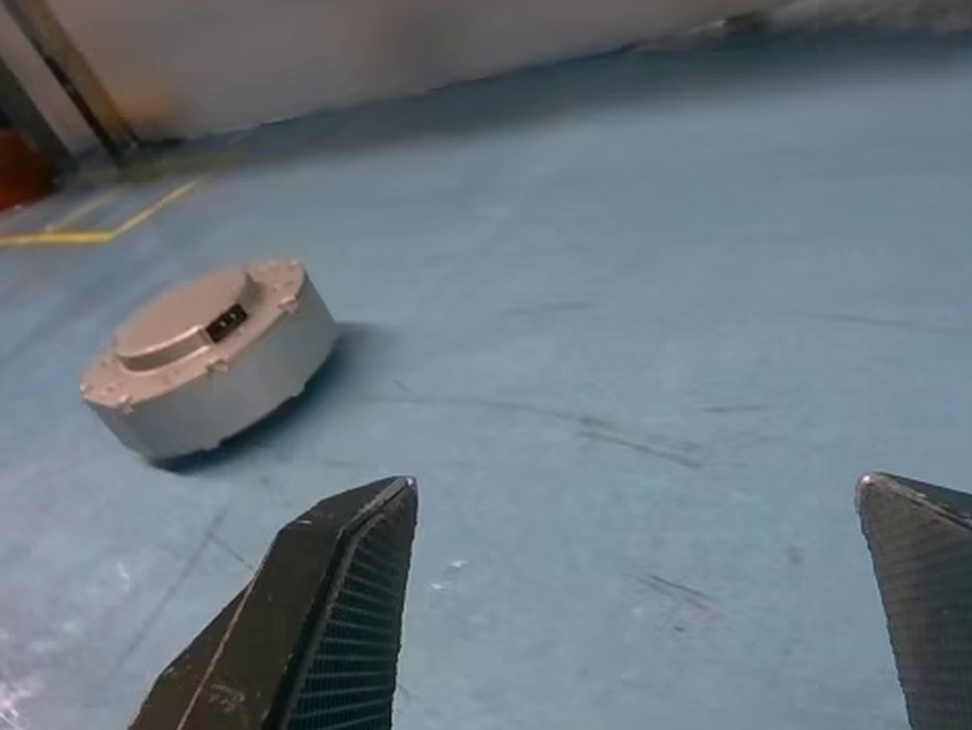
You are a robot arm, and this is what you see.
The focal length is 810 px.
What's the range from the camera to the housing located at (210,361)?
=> 27.9 cm
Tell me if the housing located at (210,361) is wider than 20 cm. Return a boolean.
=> False
